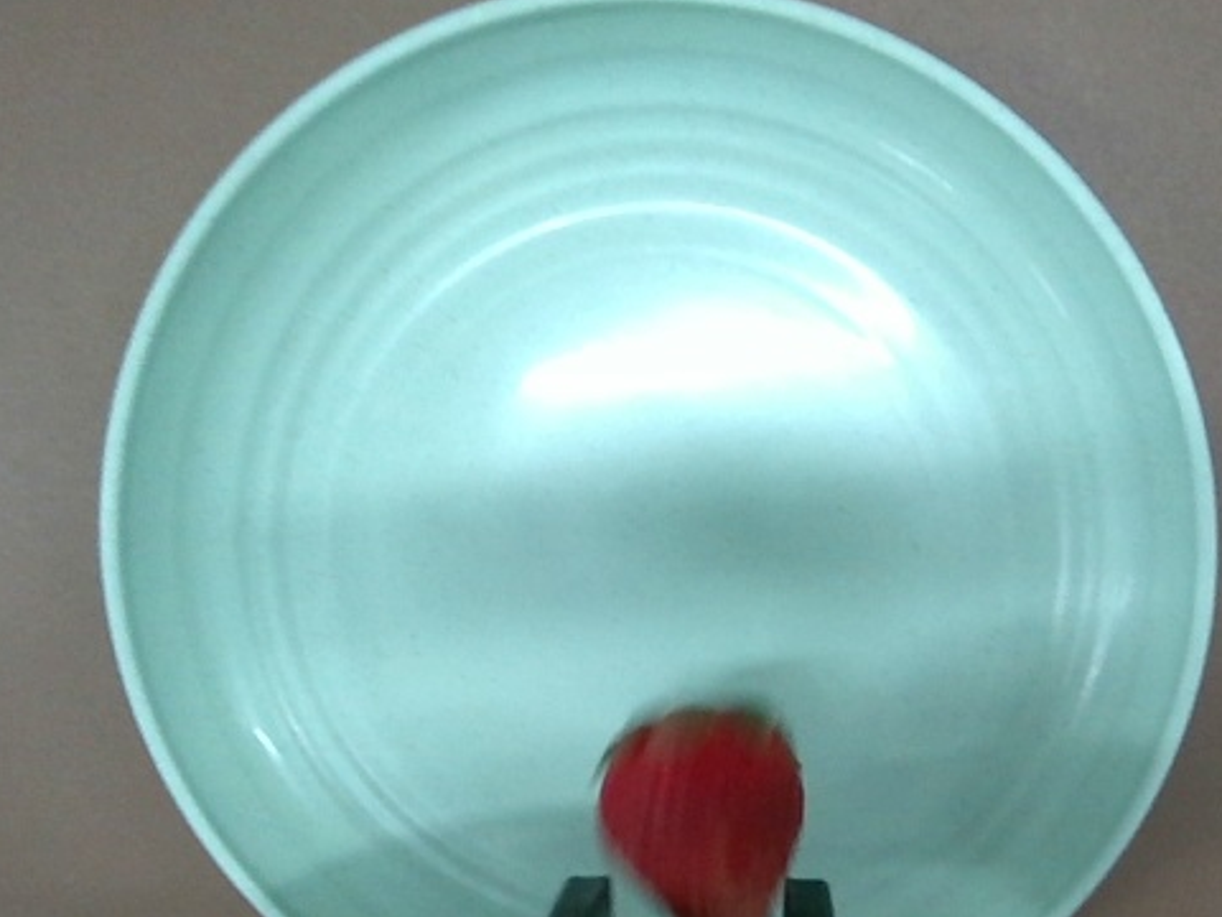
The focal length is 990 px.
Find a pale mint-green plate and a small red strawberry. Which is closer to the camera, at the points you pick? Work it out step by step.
Pale mint-green plate: pixel (647, 342), depth ≈ 18.9 cm
Small red strawberry: pixel (703, 783), depth ≈ 15.7 cm
Comparison: 15.7 < 18.9
Closer to the camera: small red strawberry
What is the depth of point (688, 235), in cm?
18.5
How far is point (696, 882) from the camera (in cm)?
15.3
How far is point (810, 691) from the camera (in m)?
0.197
